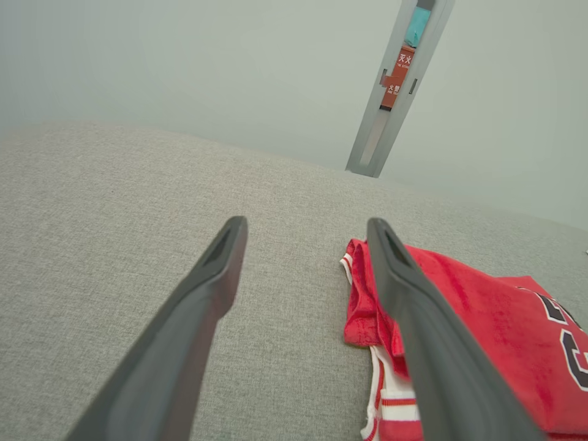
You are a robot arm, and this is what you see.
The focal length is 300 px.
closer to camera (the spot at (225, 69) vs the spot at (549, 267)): The spot at (549, 267).
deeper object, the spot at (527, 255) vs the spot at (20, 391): The spot at (527, 255).
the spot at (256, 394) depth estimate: 188 millimetres.
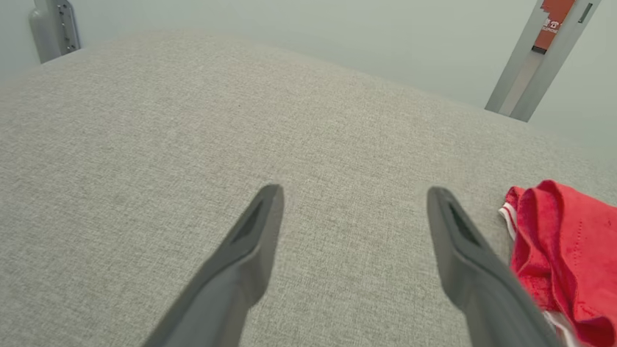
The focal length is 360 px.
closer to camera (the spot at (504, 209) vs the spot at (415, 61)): The spot at (504, 209).
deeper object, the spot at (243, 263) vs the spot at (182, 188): The spot at (182, 188).
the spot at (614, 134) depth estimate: 675 millimetres.
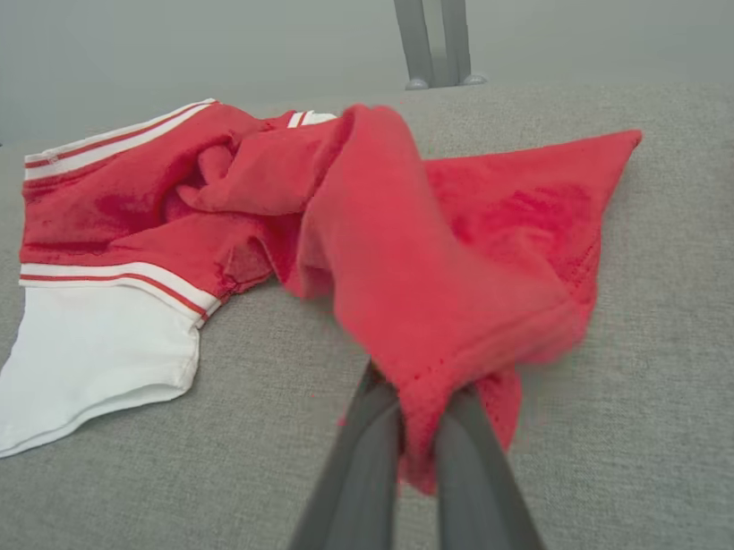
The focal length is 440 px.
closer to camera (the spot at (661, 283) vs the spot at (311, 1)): The spot at (661, 283).
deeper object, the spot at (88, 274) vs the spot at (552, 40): The spot at (552, 40).
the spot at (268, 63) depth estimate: 720 millimetres.
